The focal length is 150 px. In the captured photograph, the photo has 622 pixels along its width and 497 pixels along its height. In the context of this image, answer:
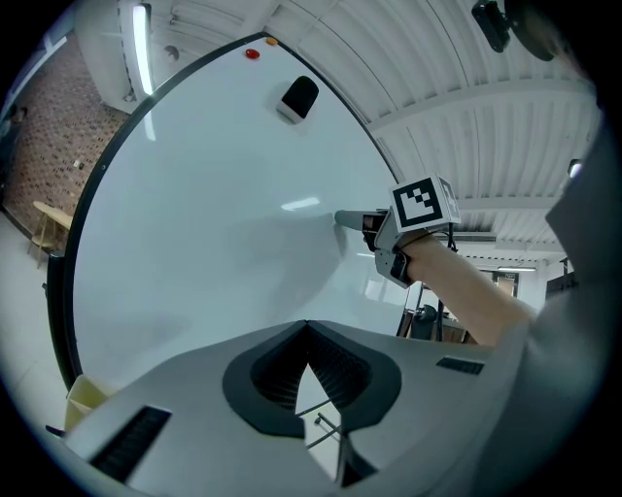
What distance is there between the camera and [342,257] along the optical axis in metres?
0.331

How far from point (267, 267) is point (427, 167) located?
243.4 centimetres

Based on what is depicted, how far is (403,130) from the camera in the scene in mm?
1224

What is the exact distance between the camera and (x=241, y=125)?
0.170m

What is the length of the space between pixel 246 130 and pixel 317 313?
0.352m

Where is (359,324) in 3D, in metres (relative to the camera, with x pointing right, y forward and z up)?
(0.152, 0.414, -0.243)

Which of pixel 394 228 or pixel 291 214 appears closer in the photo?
pixel 394 228

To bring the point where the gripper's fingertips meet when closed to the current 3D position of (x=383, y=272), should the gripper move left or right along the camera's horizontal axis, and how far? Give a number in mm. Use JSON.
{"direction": "right", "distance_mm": 109}

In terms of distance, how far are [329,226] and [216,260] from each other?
0.215m

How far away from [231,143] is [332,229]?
0.236 meters

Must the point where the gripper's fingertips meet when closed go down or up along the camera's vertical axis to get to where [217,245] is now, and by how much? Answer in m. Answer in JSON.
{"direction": "up", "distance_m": 0.056}

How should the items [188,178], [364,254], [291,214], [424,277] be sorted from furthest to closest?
[364,254] → [291,214] → [424,277] → [188,178]

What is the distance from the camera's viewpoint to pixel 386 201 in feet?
1.594

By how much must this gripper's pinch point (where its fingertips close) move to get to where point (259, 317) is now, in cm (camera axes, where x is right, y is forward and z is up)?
(-8.8, 10.0, -5.8)

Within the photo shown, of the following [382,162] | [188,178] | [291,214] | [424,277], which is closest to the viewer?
[188,178]

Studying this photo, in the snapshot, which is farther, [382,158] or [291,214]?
[382,158]

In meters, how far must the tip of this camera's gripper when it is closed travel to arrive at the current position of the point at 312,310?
0.186

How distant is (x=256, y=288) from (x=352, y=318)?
30.3 cm

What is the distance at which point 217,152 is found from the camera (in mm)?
156

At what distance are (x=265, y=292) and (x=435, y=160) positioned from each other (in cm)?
239.8

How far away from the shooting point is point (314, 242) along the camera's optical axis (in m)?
0.273

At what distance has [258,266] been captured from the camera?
207 mm

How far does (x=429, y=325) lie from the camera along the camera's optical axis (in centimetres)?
123.7

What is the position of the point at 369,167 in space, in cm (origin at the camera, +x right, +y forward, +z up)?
(18.4, 40.3, 24.7)

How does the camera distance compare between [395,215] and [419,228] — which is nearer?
[419,228]

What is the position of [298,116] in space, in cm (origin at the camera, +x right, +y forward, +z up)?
(-2.0, 21.0, 23.2)

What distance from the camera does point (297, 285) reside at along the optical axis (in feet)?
0.835
